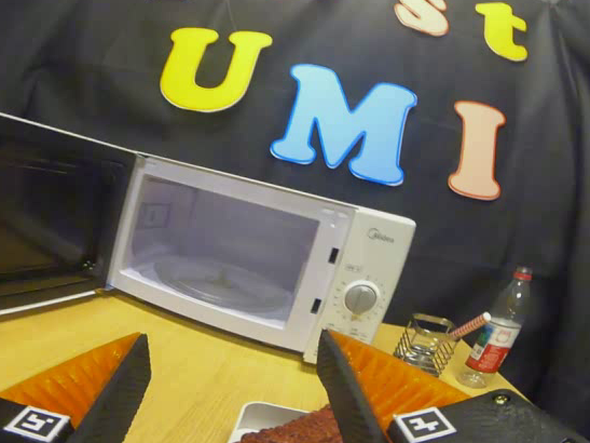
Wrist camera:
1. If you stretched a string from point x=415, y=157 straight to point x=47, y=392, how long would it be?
88.7 cm
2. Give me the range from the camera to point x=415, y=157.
84.1 cm
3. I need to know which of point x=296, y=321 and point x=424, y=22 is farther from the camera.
point x=424, y=22
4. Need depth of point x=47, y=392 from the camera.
7.5 cm
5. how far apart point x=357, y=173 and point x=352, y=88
26.1 cm
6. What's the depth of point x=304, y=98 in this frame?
84.8 cm
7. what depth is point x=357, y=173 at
83.7 cm
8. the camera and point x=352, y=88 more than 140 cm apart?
no
